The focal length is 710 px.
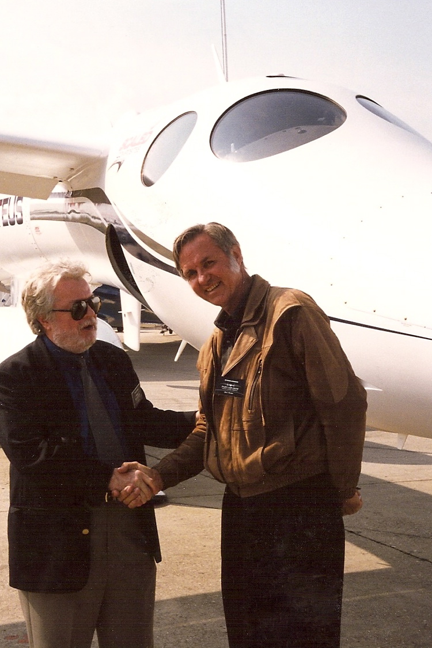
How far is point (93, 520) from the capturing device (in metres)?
2.27

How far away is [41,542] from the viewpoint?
2.19 m

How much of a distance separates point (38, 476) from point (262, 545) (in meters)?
0.71

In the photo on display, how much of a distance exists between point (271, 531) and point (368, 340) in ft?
4.03

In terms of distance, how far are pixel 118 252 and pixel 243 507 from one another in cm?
402

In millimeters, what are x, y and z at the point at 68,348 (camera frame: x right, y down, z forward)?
(-487, 82, 2361)

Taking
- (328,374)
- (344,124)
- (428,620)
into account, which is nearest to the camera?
(328,374)

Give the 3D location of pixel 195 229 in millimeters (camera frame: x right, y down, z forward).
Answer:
(-66, -304, 2299)

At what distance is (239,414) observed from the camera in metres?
2.18

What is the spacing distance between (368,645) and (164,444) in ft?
4.54

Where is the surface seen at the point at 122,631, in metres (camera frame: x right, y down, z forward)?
(-0.30, 0.99, 2.29)

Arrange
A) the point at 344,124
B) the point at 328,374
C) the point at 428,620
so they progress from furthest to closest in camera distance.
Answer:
the point at 344,124
the point at 428,620
the point at 328,374

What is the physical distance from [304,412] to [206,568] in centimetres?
225

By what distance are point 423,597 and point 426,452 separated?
398 cm

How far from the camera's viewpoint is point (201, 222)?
14.2 feet

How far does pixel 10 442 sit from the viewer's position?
2.20 metres

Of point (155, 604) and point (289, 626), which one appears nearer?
point (289, 626)

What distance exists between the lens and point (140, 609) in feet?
7.60

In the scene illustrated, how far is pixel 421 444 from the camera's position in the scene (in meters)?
7.98

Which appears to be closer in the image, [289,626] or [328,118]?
[289,626]

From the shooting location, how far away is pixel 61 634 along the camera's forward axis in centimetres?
218

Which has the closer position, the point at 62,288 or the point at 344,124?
the point at 62,288

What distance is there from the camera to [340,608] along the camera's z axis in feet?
7.20
